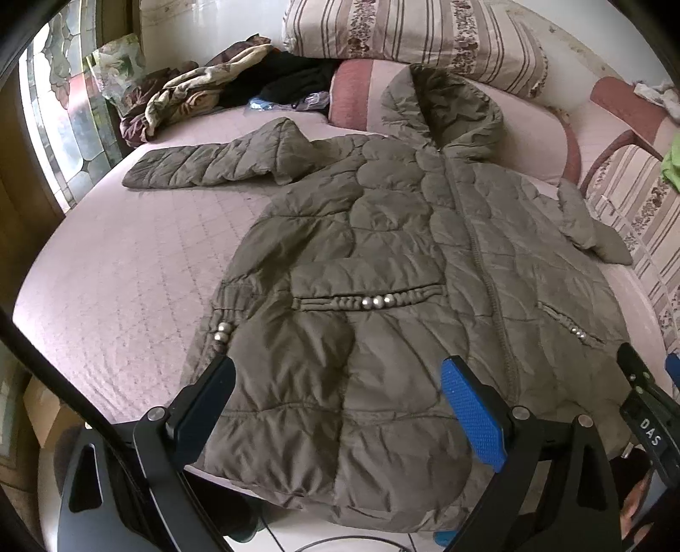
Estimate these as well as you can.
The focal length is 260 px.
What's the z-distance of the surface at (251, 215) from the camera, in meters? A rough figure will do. 0.32 meters.
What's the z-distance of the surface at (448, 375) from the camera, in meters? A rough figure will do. 0.10 meters.
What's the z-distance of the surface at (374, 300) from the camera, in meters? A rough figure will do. 0.21 meters.
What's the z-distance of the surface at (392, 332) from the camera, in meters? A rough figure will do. 0.19 meters.
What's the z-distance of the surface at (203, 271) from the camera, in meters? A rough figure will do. 0.26 meters.
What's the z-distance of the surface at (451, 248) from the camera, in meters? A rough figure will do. 0.27 meters.
